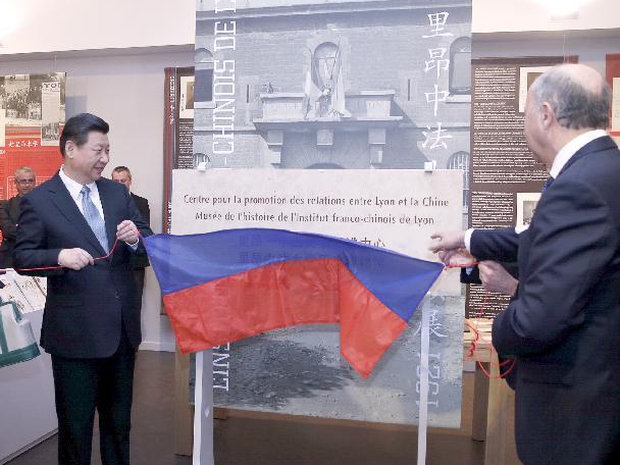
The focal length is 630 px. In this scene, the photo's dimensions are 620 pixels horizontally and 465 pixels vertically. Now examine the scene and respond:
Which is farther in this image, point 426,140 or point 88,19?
point 88,19

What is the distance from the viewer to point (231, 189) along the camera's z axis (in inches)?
112

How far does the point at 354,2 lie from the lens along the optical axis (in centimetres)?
279

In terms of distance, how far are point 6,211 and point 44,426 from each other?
2.82 m

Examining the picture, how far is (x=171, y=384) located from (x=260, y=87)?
2.95 m

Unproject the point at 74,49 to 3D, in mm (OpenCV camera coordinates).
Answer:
(-2239, -1742, 5924)

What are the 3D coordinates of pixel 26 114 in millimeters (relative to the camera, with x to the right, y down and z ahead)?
(-2809, -1164, 6131)

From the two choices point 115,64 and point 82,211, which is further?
point 115,64

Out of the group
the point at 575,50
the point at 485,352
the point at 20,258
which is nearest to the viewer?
the point at 20,258

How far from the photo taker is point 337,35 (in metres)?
2.82

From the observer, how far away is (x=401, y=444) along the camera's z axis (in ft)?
12.9

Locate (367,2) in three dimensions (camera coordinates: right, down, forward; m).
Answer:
(0.25, -1.01, 2.78)

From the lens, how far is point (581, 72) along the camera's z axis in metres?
1.70

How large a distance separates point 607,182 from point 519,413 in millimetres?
639

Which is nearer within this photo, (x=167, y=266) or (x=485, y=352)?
(x=167, y=266)

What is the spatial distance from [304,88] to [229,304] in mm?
1025

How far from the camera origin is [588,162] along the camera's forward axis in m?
1.59

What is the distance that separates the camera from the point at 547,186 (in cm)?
168

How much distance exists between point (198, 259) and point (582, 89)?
1.58 m

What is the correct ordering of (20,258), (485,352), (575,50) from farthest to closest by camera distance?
1. (575,50)
2. (485,352)
3. (20,258)

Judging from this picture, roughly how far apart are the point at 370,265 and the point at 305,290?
301 mm

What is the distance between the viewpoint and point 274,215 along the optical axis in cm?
278

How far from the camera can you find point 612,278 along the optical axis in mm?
1570
